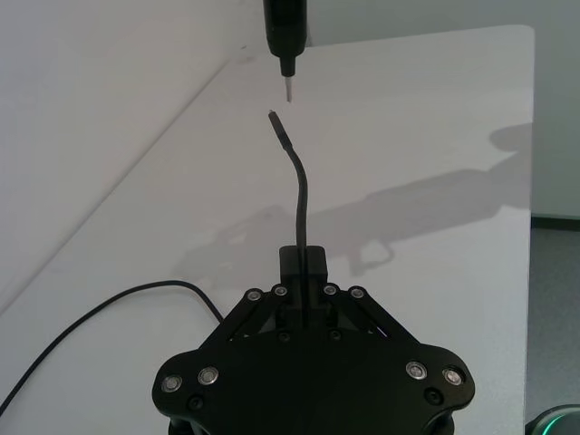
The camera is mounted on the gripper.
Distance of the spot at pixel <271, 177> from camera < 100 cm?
yes
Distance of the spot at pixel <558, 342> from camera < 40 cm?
no
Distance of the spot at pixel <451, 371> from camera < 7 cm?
no
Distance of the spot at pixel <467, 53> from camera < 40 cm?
no
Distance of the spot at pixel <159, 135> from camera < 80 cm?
yes
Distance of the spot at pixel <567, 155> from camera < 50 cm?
no
